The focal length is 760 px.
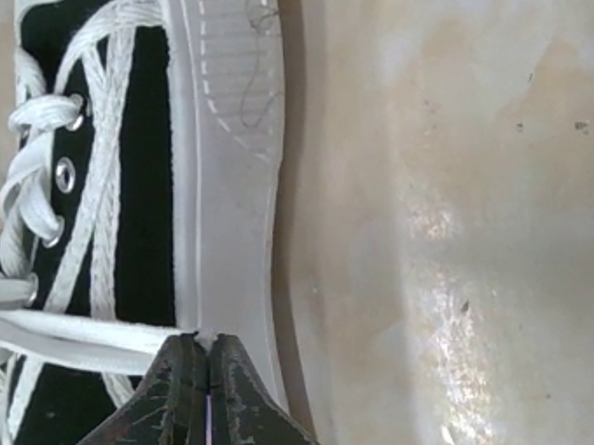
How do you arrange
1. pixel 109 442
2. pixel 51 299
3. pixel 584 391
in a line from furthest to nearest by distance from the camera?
1. pixel 51 299
2. pixel 584 391
3. pixel 109 442

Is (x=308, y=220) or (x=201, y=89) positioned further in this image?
(x=308, y=220)

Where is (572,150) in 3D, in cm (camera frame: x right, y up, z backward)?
(5.6, 1.5, -16.2)

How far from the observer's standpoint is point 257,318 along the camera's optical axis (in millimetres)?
189

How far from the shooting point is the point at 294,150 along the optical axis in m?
0.211

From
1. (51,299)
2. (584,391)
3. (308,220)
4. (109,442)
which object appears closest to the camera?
(109,442)

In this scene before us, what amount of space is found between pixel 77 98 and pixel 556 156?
4.57 inches

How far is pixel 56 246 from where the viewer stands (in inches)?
7.49

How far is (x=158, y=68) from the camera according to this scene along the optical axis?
180 millimetres

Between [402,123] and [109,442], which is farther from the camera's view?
[402,123]

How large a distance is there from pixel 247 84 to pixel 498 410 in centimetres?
9.7

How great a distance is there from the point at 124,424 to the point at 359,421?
12.4 centimetres

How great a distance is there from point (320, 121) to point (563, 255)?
0.072 m

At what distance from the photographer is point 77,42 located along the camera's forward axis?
0.195 meters

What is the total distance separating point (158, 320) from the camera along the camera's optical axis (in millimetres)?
179

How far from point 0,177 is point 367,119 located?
0.639 feet

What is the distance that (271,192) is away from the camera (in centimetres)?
18.8

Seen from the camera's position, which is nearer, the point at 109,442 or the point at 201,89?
the point at 109,442

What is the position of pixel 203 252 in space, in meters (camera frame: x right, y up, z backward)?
(-0.022, -0.007, -0.176)

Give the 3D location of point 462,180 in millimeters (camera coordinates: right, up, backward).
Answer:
(38, 10, -179)

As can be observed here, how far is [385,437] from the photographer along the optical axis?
0.202 meters

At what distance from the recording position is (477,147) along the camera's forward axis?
0.577ft

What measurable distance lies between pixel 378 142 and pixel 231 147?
0.039 metres
